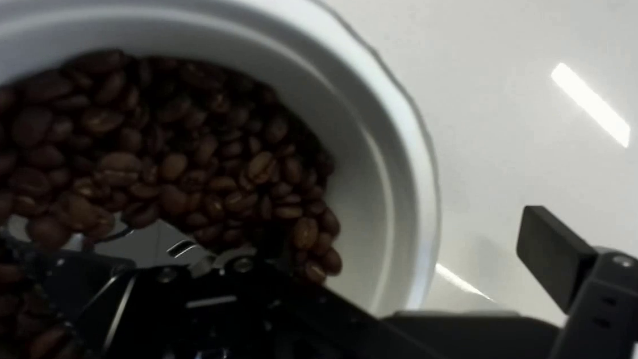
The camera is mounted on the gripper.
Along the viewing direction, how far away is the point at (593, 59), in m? 0.183 meters
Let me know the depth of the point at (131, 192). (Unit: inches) 5.1 inches
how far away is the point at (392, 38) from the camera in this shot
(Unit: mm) 160 millimeters
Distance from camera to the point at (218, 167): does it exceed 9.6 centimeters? yes
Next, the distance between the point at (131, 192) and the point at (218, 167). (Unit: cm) 2.8 centimeters
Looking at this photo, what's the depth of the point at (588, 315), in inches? 3.4 inches
